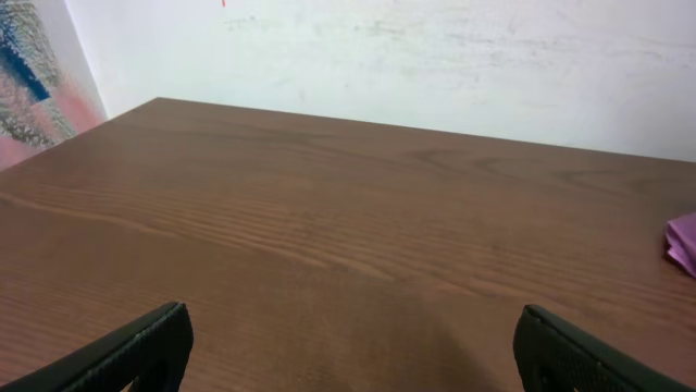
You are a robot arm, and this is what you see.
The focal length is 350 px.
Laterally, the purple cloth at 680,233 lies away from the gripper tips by 340 millimeters to the right.
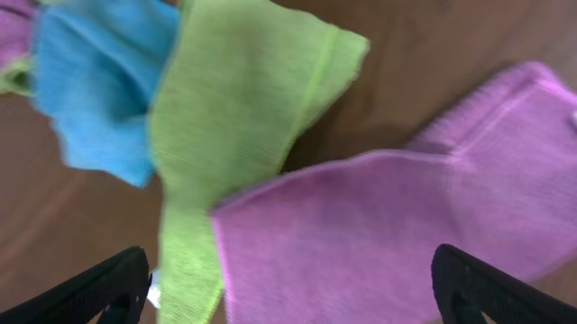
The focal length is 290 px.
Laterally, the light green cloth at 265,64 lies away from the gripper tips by 15 millimeters to the left.
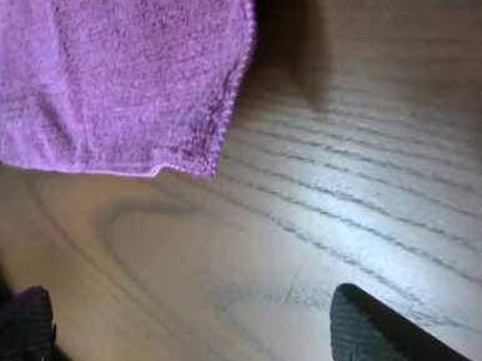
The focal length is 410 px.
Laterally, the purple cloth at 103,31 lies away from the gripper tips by 43 millimeters to the left.
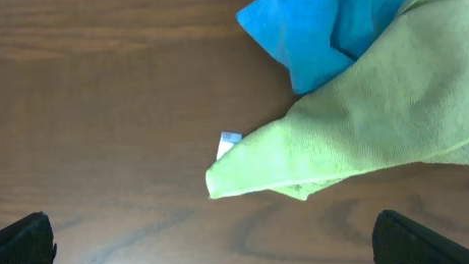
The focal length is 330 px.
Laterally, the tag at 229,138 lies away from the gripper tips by 21 millimeters to the right.
